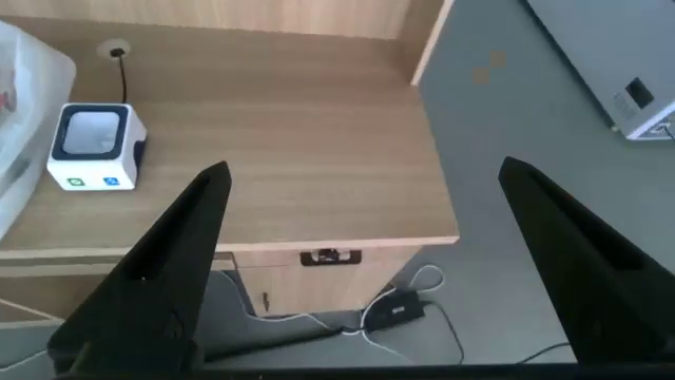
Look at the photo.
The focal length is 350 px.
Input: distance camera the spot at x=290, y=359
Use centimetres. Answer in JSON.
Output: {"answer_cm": 107.9}
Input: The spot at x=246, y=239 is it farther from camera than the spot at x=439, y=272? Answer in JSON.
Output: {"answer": false}
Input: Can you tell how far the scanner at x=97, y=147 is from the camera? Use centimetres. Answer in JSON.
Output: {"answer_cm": 45.1}
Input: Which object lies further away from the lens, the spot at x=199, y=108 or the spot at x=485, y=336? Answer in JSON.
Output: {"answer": "spot at x=485, y=336"}
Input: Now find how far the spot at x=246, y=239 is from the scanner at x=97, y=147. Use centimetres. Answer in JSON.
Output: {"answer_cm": 23.0}
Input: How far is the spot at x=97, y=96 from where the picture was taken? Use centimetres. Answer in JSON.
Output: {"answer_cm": 55.1}
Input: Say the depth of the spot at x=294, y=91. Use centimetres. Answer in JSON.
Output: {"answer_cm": 62.0}
